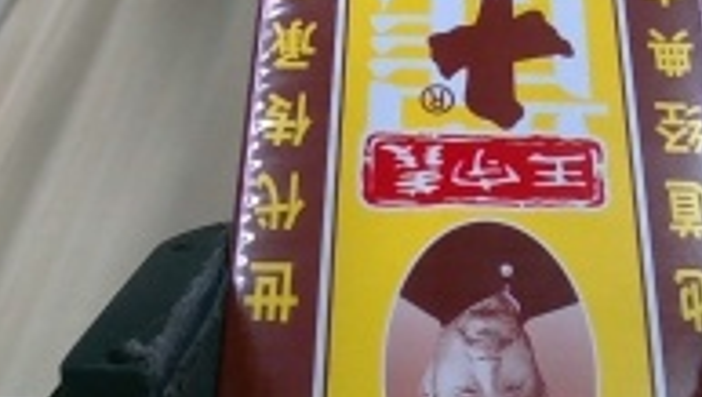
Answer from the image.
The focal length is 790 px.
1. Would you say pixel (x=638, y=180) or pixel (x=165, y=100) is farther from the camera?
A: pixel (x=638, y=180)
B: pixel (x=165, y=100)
B
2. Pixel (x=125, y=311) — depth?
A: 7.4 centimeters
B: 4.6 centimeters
A
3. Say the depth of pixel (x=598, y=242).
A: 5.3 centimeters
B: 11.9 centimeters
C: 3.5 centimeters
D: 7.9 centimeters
D
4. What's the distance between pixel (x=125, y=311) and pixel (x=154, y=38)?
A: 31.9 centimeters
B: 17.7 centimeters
B
